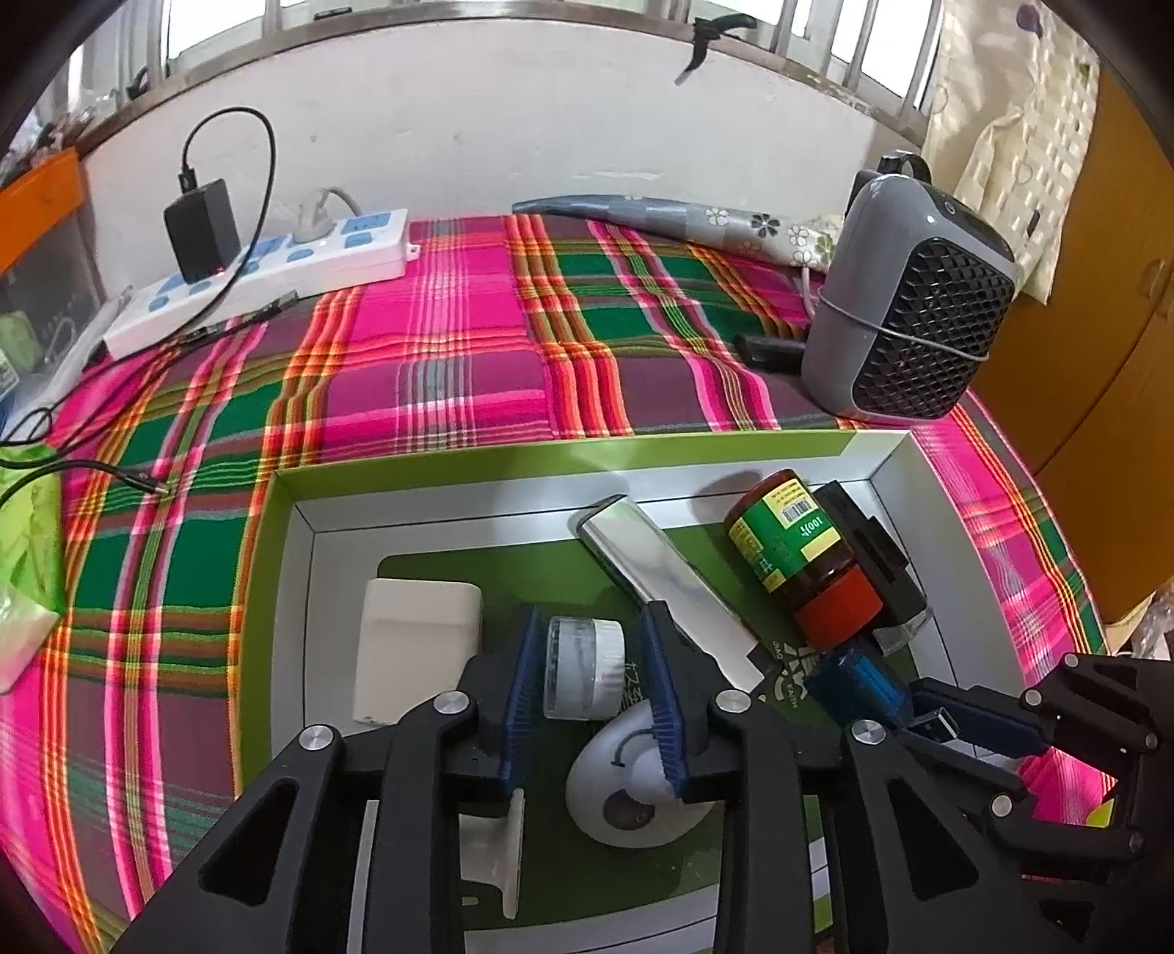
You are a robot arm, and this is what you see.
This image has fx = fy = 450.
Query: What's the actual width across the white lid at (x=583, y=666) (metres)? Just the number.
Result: 0.019
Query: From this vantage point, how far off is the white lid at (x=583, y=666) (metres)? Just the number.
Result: 0.103
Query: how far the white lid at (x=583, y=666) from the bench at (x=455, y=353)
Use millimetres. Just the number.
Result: 159
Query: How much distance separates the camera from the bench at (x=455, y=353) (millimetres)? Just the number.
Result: 200
